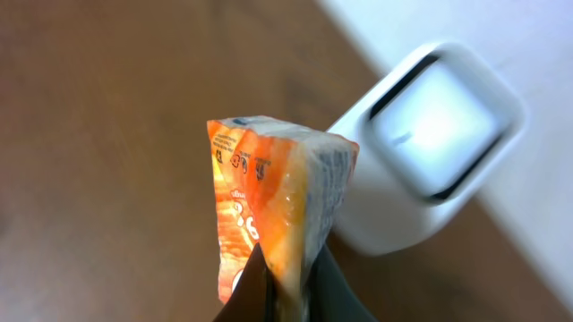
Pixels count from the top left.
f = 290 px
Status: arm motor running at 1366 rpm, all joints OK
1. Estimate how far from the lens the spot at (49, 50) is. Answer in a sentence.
From the viewpoint of this photo, the spot at (49, 50) is 19.8 cm away.
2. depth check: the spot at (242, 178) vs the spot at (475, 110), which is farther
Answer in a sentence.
In this photo, of the spot at (242, 178) and the spot at (475, 110), the more distant one is the spot at (475, 110).
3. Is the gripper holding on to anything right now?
Yes, it seems to be holding an orange and white packet.
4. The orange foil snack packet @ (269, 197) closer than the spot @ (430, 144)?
yes
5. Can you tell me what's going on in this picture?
Dark gripper fingers at the bottom edge hold a crinkled orange and white packet above a brown surface, with a blurry white object with a dark-rimmed rectangular panel behind it.
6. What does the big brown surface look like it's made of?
Probably wood
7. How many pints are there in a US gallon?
8 pints
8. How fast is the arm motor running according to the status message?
1366 rpm
